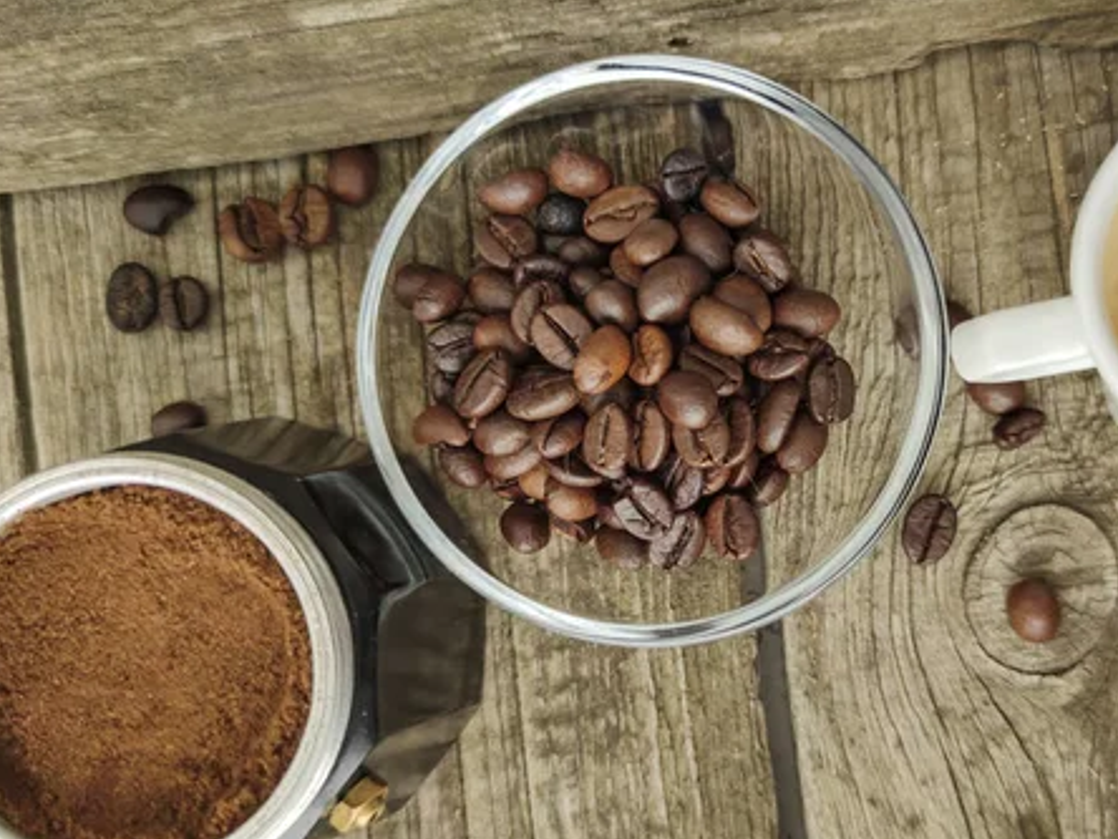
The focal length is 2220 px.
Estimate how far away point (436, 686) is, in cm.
36.1
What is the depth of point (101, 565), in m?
0.325
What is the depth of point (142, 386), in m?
0.386
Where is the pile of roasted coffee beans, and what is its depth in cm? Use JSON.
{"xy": [625, 359], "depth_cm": 32.5}
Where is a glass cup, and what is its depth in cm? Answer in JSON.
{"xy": [827, 258], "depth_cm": 35.3}
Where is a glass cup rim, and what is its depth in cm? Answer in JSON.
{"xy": [920, 303], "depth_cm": 33.8}
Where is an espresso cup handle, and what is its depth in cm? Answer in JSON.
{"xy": [1021, 343], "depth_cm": 32.4}
